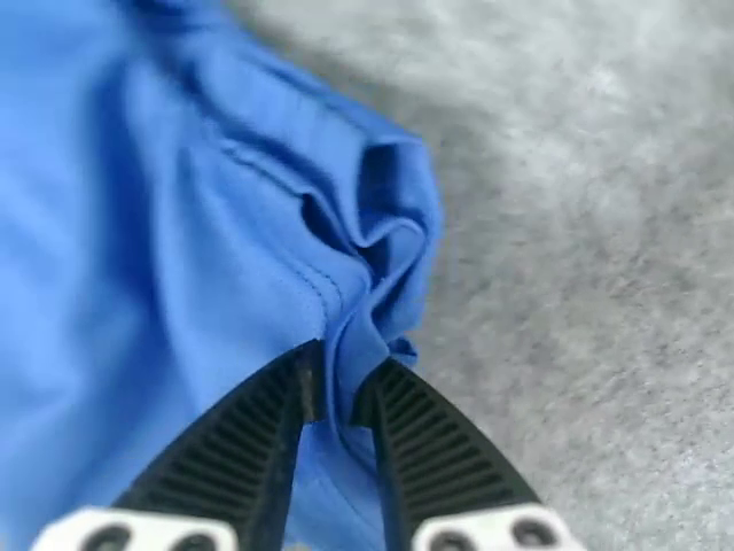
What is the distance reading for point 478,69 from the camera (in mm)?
129

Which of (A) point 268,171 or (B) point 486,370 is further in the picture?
(B) point 486,370

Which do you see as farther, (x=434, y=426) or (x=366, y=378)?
(x=366, y=378)

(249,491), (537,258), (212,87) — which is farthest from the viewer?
(537,258)

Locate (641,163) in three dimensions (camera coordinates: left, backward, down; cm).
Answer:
(-7.1, -13.9, -3.0)

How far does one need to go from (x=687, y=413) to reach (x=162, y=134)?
0.184m

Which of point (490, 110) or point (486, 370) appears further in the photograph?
point (486, 370)

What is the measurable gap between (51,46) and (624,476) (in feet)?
0.719

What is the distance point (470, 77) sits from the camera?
0.425 feet

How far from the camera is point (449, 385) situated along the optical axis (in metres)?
0.170

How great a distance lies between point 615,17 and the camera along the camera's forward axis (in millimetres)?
124

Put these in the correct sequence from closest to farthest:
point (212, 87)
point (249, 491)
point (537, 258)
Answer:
point (249, 491)
point (212, 87)
point (537, 258)

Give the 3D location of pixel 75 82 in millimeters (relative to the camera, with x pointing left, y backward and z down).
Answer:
(71, -121, -45)

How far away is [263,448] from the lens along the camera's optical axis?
94 millimetres

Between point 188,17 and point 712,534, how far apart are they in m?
0.253

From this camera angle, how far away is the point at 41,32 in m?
0.118

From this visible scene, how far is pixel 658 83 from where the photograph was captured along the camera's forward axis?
0.429 ft

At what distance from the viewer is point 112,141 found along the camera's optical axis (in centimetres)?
12.8

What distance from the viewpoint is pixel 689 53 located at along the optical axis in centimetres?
12.8

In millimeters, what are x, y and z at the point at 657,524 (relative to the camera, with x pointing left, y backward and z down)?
(-108, -200, 96)

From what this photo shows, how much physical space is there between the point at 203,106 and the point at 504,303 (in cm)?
10.0

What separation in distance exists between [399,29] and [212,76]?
0.046 meters

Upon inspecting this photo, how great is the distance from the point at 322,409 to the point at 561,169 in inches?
3.49
